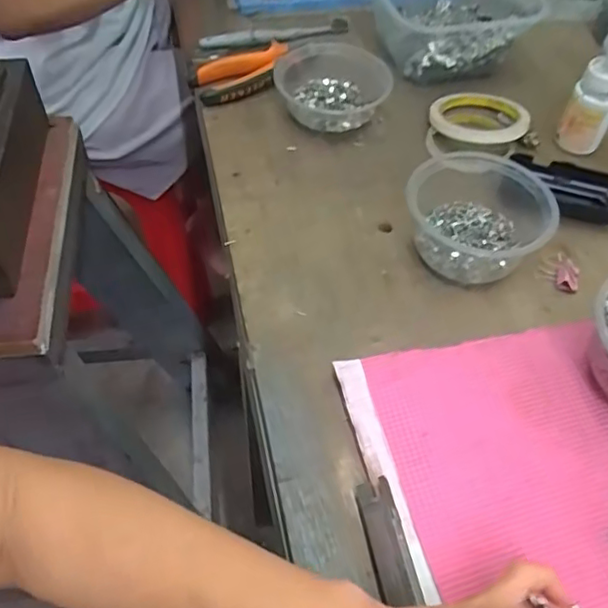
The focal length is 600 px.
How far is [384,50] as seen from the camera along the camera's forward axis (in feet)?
2.340

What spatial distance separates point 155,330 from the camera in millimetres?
950

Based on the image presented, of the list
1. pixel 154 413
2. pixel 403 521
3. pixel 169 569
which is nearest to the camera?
pixel 169 569

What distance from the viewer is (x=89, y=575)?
1.004 feet

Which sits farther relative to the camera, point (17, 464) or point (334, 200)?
point (334, 200)

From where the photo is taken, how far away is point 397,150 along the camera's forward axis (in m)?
0.595

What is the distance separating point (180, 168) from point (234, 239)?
50.8cm

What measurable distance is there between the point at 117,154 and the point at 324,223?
50.5cm

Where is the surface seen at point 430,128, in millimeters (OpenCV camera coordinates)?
(128, -177, 610)

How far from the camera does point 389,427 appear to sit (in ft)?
1.335

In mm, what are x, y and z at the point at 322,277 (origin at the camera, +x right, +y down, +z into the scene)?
(15, -22, 494)

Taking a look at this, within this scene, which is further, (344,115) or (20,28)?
(20,28)

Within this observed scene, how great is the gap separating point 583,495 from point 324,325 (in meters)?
0.211

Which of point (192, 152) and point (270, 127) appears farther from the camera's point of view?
point (192, 152)

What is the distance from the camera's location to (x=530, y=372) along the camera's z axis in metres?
0.436

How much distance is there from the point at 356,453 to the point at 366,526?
0.167 feet

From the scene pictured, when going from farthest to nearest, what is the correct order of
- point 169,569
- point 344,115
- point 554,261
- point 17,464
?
1. point 344,115
2. point 554,261
3. point 17,464
4. point 169,569

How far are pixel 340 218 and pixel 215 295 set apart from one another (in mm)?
776

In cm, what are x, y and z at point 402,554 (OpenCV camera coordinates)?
(5.7, 14.6, 35.2)

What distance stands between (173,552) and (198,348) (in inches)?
30.33

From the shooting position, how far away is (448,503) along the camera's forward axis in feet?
1.252

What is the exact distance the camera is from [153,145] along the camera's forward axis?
91.6cm

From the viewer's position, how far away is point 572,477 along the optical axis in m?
0.392
